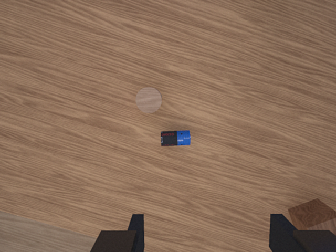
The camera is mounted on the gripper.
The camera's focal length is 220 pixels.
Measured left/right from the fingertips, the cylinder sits 5.3 cm left.
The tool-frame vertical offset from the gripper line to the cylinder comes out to 7.2 cm up.
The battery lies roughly 24.8 cm from the fingertips.
